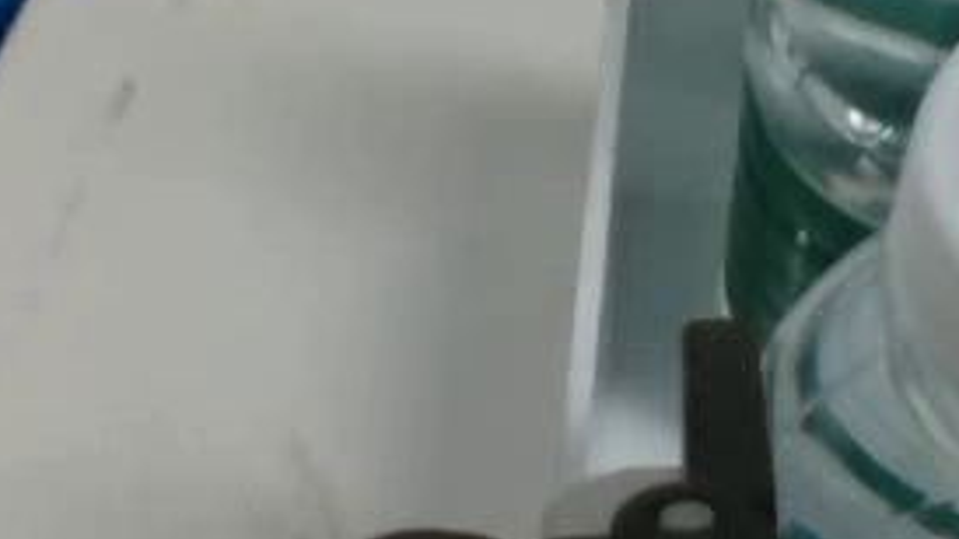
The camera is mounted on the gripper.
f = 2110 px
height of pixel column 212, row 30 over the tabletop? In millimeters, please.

0

